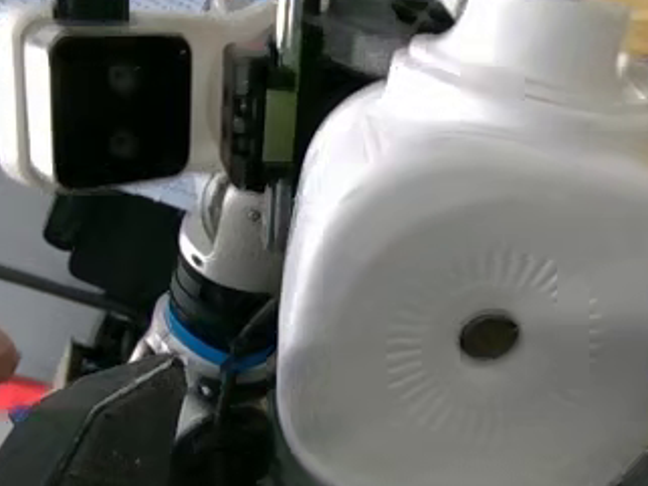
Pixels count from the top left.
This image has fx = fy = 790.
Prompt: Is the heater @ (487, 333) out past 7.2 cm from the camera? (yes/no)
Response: yes

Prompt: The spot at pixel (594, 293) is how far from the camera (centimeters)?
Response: Maybe 9.8 cm.

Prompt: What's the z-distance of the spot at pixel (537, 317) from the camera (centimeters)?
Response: It's roughly 10.0 cm from the lens.

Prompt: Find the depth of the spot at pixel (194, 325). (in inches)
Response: The spot at pixel (194, 325) sits about 13.5 in away.

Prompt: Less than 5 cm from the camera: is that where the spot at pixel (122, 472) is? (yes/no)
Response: no

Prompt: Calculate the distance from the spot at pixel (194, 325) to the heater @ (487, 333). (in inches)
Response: Just about 10.0 in.

